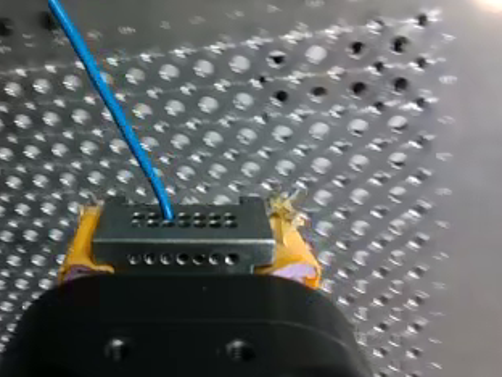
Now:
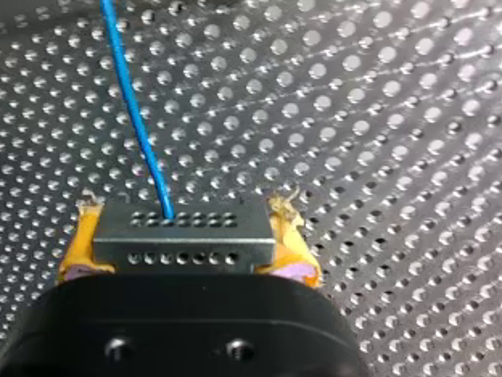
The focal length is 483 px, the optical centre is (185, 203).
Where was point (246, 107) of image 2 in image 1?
out of view
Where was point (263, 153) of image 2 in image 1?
out of view
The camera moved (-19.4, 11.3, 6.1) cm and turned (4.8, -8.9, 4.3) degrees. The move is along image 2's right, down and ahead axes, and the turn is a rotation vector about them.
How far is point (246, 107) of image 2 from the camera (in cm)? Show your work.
In image 1: out of view, so can't triangulate
Estimated depth ≈ 32.5 cm
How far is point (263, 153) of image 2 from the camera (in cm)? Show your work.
In image 1: out of view, so can't triangulate
Estimated depth ≈ 33.1 cm
